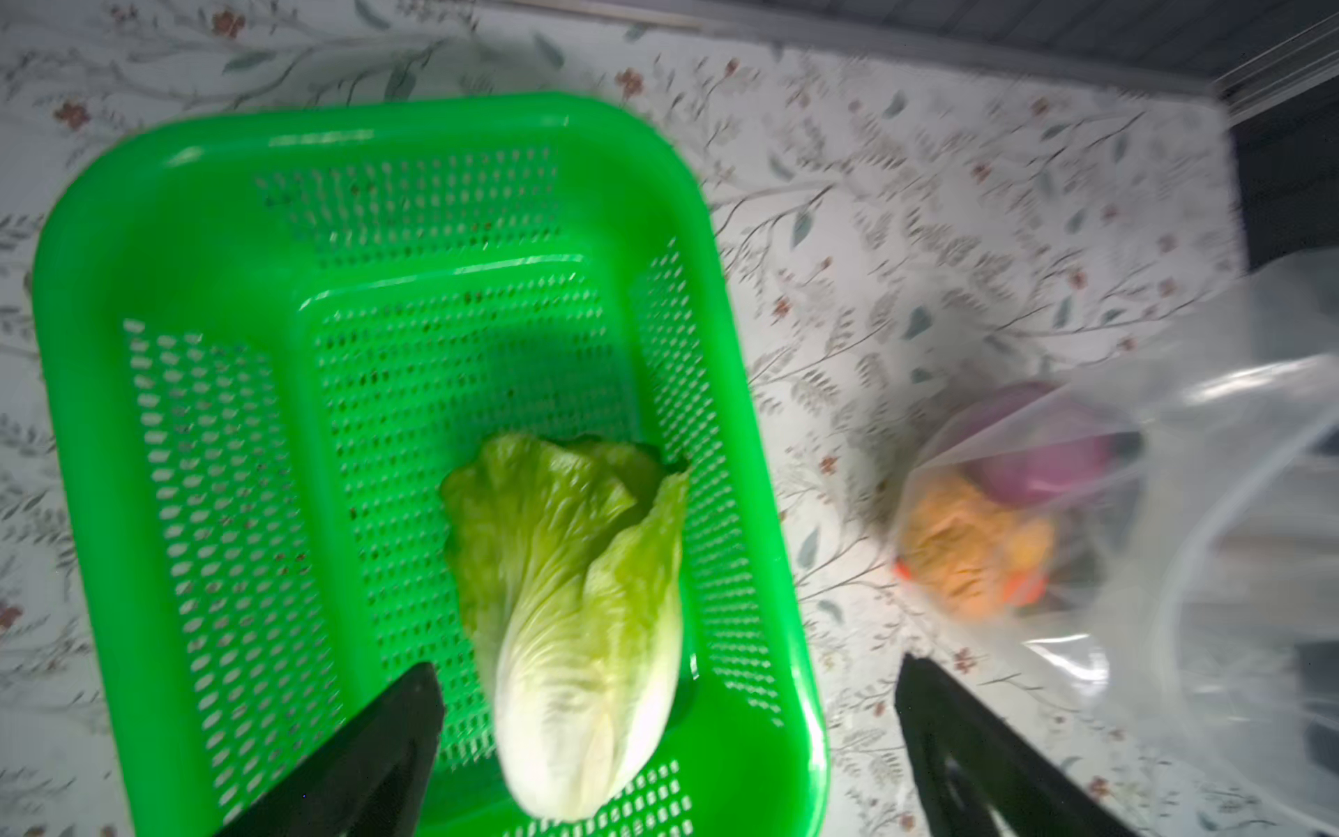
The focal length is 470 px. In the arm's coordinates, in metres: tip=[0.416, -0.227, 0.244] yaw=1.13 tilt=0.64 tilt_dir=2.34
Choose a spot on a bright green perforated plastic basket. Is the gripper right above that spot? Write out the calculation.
Bright green perforated plastic basket: at (328, 294)
Spot straight below the gripper: (597, 581)
Gap right in the picture ≈ -0.146 m
Gap up in the picture ≈ 0.142 m
Picture right, in the arm's axes = (cos(yaw), sin(yaw)) = (cos(1.13), sin(1.13)) = (0.427, 0.904)
Picture up, in the arm's axes = (-sin(yaw), cos(yaw)) = (-0.904, 0.427)
Move = gap right * picture right + gap up * picture up = -0.146 * (0.427, 0.904) + 0.142 * (-0.904, 0.427) = (-0.191, -0.071) m
Goal = tip + move = (0.416, -0.227) + (-0.191, -0.071) = (0.225, -0.298) m
Distance to move = sqrt((-0.191)^2 + (-0.071)^2) = 0.204 m
Lined up (within 0.02 m)? 0.204 >= 0.02, so no
